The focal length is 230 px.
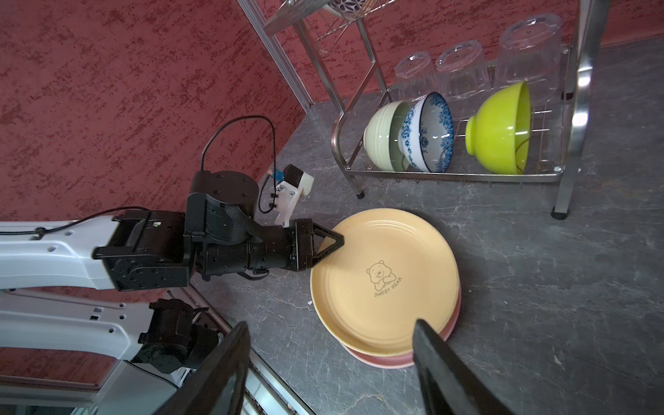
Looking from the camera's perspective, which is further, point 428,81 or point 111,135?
point 111,135

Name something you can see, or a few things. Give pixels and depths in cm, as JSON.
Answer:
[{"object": "pale yellow plate", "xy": [384, 279], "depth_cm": 35.1}, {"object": "pink plate", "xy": [380, 359], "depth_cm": 29.4}]

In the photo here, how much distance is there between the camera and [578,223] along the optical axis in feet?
0.975

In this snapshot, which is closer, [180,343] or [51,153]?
[180,343]

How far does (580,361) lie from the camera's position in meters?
0.235

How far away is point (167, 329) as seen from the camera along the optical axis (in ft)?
1.190

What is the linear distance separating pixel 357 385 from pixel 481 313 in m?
0.186

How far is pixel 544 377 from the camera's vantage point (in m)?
0.240

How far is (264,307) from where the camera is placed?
470mm

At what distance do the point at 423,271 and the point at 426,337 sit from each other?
10.79 inches

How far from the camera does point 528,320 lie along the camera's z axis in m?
0.270

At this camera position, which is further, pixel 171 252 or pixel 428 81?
pixel 428 81

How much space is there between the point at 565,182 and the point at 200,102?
0.802 metres

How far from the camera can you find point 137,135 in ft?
1.906

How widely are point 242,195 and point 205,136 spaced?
1.798ft

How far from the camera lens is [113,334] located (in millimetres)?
323

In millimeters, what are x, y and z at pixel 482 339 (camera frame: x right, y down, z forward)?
(186, 155, 280)

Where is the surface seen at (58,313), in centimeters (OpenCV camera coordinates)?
(-34.8, 13.5, 30.1)
